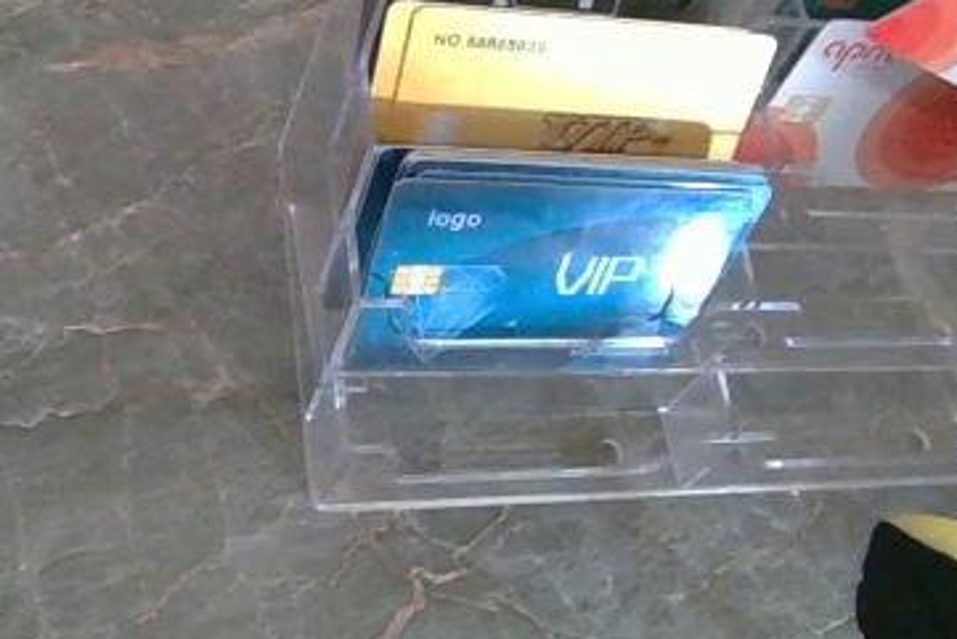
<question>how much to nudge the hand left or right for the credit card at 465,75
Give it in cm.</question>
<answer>Right 2.6 centimeters</answer>
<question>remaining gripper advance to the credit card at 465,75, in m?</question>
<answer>About 0.138 meters</answer>
